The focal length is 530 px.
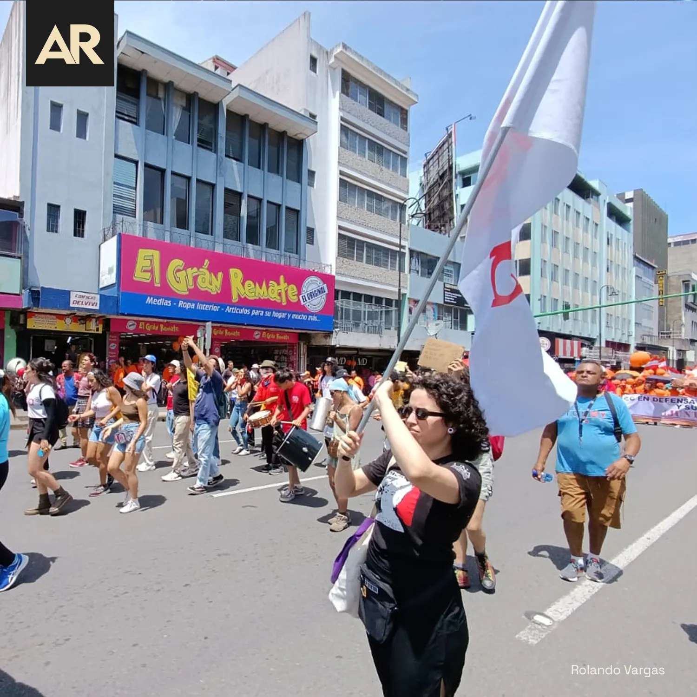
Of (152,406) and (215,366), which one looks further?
(152,406)

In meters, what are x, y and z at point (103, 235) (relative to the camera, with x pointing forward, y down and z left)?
(19.59, -4.20, 9.10)

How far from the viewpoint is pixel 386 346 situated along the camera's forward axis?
29.6m

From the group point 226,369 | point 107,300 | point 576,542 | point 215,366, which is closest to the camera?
point 576,542

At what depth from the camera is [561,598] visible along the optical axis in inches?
155

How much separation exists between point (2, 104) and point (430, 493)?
2525cm

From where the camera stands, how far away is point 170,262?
19984 millimetres

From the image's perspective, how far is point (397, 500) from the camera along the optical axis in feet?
6.93

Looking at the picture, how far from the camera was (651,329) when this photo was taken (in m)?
66.4

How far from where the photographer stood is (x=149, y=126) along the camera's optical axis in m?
21.4

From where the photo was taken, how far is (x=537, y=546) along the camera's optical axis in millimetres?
5090

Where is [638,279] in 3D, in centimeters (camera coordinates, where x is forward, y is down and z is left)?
(6341, -824, -3482)

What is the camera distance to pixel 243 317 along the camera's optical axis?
72.8 feet

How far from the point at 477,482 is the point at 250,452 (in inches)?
338

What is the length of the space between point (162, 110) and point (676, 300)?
7442cm

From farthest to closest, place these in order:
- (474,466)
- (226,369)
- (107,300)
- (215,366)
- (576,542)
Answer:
(107,300) > (226,369) > (215,366) > (576,542) > (474,466)

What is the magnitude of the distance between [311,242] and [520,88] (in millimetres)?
25703

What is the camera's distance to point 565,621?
3586mm

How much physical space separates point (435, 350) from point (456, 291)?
3246 cm

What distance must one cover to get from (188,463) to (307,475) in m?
1.86

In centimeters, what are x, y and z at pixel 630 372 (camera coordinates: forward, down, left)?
(2119, 96, -1132)

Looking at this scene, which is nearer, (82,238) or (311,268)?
(82,238)

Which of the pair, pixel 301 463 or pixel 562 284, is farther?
pixel 562 284
